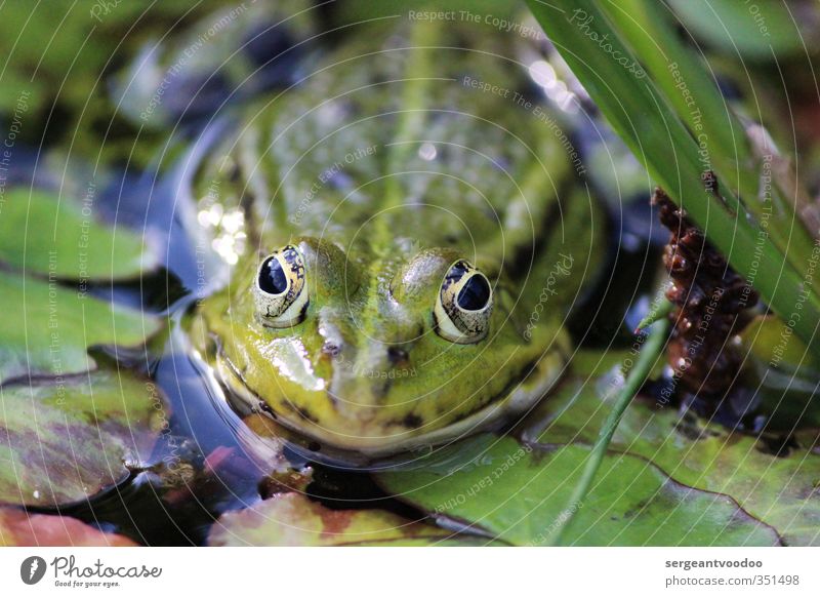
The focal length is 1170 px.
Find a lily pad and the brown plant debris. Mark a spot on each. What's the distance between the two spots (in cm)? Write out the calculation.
Lily pad: at (547, 486), depth: about 10.9 cm
Brown plant debris: at (701, 304), depth: about 11.0 cm
Difference in the image plane: about 2.3 cm
Depth difference = 11.0 - 10.9 = 0.1 cm
Distance = sqrt(difference in the image plane^2 + depth difference^2) = sqrt(2.3^2 + 0.1^2) = 2.3 cm
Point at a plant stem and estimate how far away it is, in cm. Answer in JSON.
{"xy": [612, 425], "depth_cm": 10.6}
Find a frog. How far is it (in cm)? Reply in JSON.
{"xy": [395, 244], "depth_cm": 11.6}
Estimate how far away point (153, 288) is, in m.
0.120
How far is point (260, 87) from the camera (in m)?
0.136
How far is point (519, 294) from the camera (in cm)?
12.4
